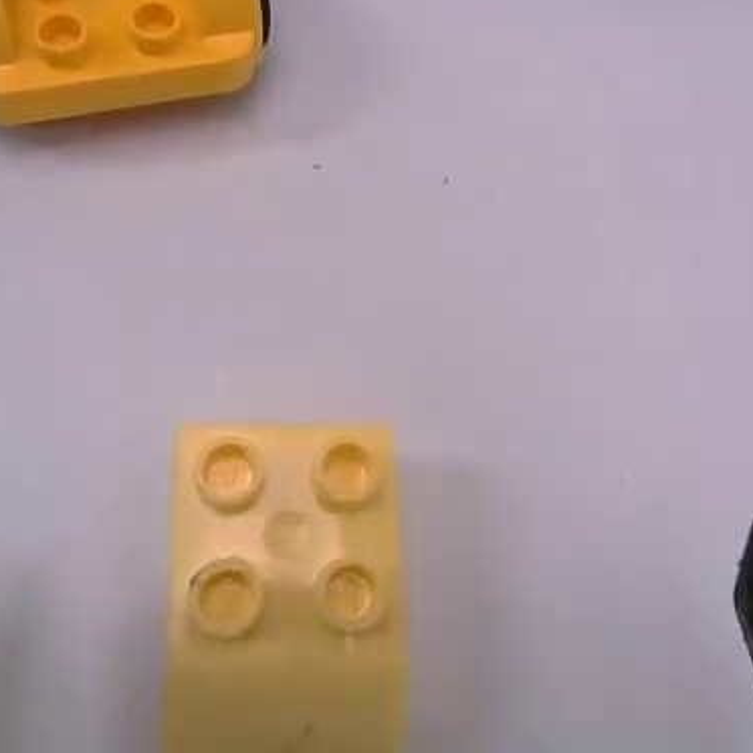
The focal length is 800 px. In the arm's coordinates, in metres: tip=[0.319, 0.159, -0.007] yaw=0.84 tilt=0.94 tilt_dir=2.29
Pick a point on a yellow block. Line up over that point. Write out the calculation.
Yellow block: at (287, 594)
Going straight down, the gripper lands at: (343, 577)
Error right in the picture ~ -0.006 m
Error up in the picture ~ -0.002 m
Picture right, in the arm's axes = (cos(yaw), sin(yaw)) = (cos(0.84), sin(0.84)) = (0.667, 0.745)
Picture up, in the arm's axes = (-sin(yaw), cos(yaw)) = (-0.745, 0.667)
Move = error right * picture right + error up * picture up = -0.006 * (0.667, 0.745) + (-0.002) * (-0.745, 0.667) = (-0.003, -0.006) m
Target = tip + move = (0.319, 0.159) + (-0.003, -0.006) = (0.316, 0.153) m
Length of the move = sqrt((-0.003)**2 + (-0.006)**2) = 0.007 m
Lined up already (within 0.02 m)? 0.007 < 0.02, so yes
